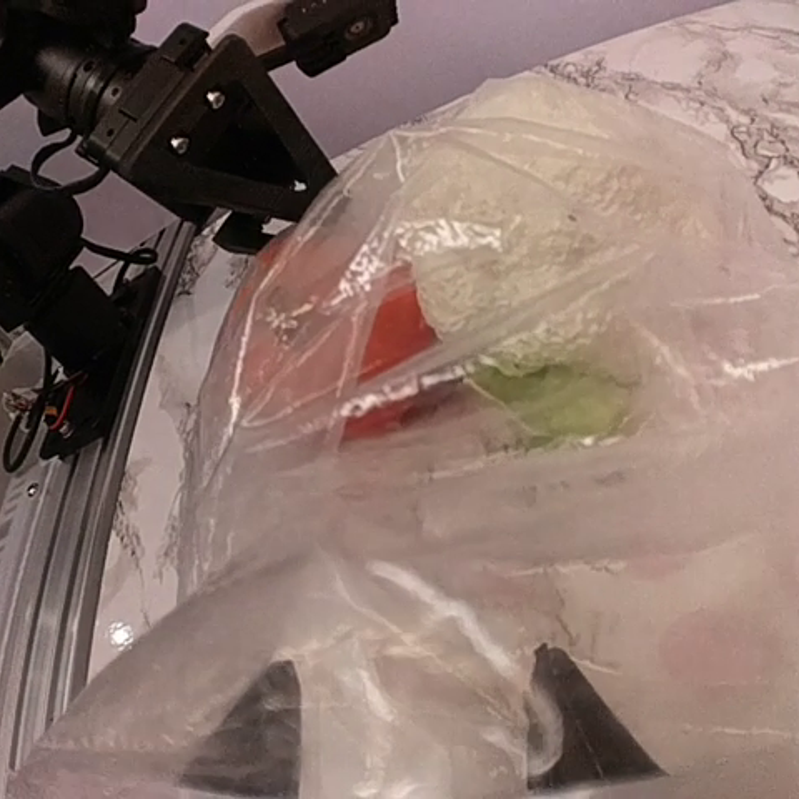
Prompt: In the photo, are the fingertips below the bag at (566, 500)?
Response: yes

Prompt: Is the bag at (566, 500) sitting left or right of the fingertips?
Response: right

